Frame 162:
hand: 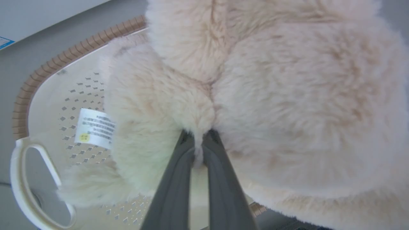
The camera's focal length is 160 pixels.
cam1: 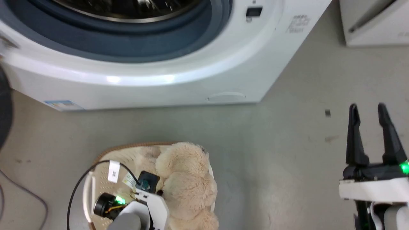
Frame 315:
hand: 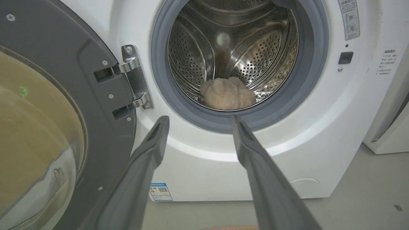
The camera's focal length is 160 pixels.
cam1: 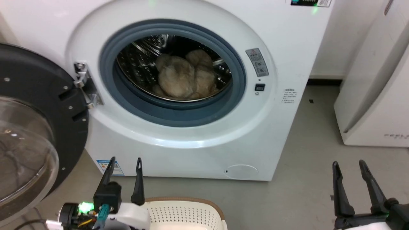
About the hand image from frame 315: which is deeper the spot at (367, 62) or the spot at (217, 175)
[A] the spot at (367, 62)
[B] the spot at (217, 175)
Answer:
[B]
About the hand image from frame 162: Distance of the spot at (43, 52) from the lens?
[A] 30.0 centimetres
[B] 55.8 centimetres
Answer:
[A]
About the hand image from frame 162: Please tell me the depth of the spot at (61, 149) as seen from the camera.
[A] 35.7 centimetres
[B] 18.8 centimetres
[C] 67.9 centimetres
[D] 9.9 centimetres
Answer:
[B]
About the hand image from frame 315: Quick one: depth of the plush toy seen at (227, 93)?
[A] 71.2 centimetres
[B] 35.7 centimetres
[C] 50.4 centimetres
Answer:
[C]
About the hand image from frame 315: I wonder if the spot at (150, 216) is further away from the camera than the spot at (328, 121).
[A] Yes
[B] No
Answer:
[A]
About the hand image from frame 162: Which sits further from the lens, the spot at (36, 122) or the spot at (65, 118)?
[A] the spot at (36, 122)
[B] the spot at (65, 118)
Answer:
[B]
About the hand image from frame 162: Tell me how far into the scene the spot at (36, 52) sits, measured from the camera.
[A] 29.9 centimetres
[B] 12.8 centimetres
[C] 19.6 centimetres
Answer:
[A]
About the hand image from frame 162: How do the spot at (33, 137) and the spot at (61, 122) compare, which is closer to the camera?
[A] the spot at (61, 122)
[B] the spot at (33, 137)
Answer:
[B]
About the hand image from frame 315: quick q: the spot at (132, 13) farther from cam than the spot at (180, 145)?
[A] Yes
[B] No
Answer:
[B]
